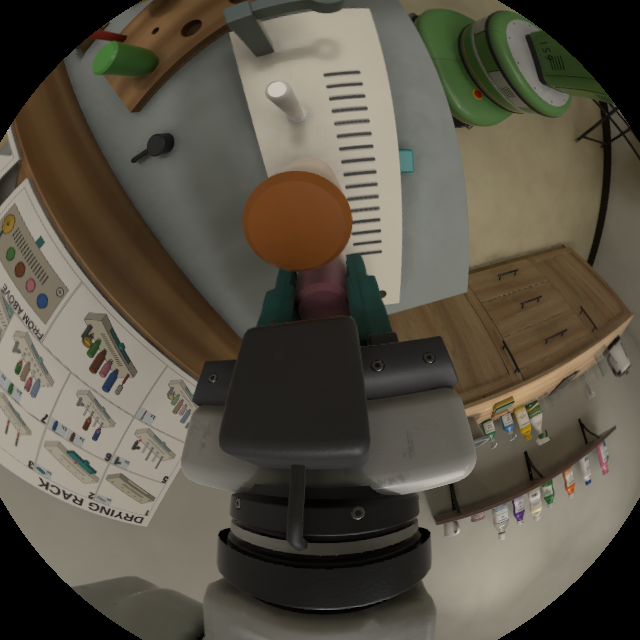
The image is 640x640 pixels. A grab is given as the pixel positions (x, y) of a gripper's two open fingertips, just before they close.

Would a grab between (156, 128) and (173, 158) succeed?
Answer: Yes

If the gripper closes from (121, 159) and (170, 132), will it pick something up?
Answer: No

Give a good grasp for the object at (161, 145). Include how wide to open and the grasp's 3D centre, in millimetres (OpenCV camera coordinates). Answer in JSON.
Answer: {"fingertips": [[131, 164], [182, 138]], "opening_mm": 88, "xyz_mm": [-196, -199, 153]}

